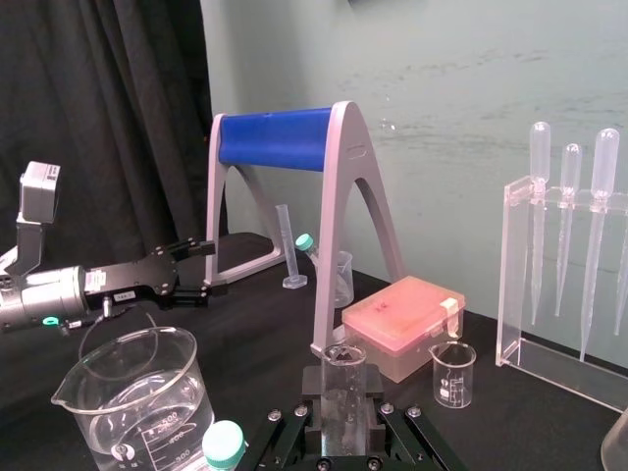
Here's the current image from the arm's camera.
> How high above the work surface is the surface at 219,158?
Measured up from the work surface, the surface at 219,158 is at 20.9 cm.
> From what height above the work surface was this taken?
The camera is 28.9 cm above the work surface.
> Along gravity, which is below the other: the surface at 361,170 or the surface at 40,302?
Of the surface at 361,170 and the surface at 40,302, the surface at 40,302 is lower.
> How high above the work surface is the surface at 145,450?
The surface at 145,450 is 7.7 cm above the work surface.
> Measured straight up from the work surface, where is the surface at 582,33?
Measured up from the work surface, the surface at 582,33 is at 31.2 cm.
